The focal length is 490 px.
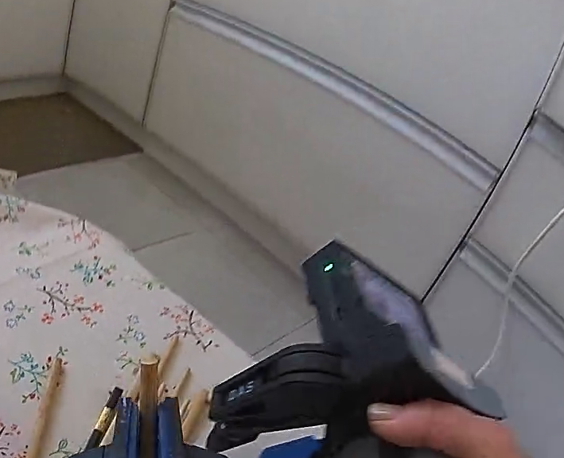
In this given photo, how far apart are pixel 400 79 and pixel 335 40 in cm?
12.9

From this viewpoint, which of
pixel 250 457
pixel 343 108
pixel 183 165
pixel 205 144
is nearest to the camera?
pixel 250 457

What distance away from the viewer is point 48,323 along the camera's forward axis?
1.149 feet

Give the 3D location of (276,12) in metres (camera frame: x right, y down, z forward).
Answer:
(0.009, -0.386, 0.821)

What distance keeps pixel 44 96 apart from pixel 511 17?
1.204 m

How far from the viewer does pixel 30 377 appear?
304mm

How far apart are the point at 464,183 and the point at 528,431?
40.6cm

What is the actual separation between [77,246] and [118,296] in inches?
2.93

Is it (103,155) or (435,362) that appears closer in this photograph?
(435,362)

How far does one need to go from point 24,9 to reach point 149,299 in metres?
1.027

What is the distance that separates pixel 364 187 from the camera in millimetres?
811

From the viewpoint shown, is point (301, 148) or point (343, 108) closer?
point (343, 108)

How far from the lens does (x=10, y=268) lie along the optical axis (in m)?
0.380

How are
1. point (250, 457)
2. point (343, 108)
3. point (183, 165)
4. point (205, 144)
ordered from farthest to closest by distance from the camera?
point (183, 165) → point (205, 144) → point (343, 108) → point (250, 457)

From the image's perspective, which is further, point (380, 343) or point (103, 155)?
point (103, 155)

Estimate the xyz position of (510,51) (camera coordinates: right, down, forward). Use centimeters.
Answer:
(33.4, -25.1, 60.7)

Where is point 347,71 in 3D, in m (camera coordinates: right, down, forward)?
(0.116, -0.257, 0.775)

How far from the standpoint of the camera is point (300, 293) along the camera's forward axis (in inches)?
37.47

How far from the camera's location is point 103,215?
3.010ft

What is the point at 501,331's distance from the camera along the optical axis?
70.0cm

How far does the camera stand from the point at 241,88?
0.912 metres

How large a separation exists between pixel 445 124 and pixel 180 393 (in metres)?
0.555

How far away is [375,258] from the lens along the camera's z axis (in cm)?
82.7
